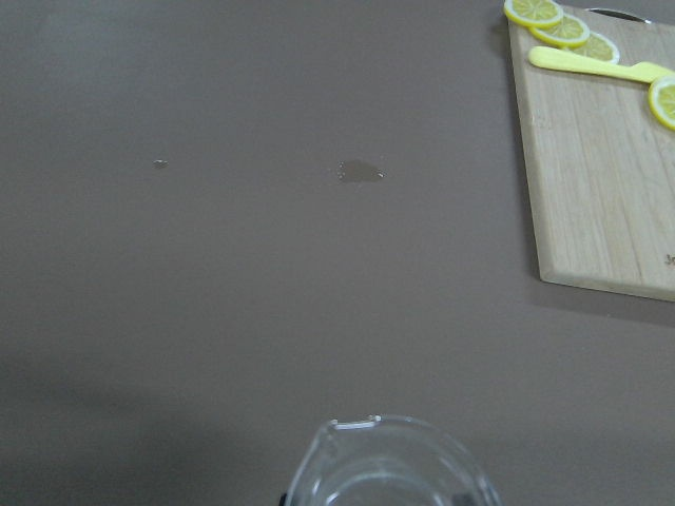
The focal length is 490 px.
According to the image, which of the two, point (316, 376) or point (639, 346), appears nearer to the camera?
point (316, 376)

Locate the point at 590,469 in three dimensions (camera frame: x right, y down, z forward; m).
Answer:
(0.143, 0.124, 0.276)

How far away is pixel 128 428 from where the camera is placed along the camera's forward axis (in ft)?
0.851

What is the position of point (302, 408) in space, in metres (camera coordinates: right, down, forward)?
(-0.021, 0.089, 0.275)

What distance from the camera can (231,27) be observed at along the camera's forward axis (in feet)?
1.456

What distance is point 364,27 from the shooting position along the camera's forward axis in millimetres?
467

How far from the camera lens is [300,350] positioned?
0.962 feet

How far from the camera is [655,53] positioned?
1.552 ft

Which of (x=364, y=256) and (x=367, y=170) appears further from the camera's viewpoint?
(x=367, y=170)

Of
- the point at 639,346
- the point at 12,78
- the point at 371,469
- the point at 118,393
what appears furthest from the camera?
the point at 12,78

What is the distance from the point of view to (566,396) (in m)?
0.297

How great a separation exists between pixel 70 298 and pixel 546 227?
31.7cm

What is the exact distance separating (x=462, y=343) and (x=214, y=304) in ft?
0.515

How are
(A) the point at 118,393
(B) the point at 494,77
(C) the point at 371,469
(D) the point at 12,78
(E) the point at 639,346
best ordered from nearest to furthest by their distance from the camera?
(C) the point at 371,469
(A) the point at 118,393
(E) the point at 639,346
(D) the point at 12,78
(B) the point at 494,77

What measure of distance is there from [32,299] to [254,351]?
136 mm

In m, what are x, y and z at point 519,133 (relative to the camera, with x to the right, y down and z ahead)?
(0.154, -0.101, 0.415)

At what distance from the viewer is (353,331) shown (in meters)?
0.303

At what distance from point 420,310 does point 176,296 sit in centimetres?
15.4

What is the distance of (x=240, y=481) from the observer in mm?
253

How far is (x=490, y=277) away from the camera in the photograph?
33.6 cm

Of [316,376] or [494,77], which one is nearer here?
[316,376]

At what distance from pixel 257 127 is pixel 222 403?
21.4 centimetres

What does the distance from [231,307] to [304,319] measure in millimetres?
46
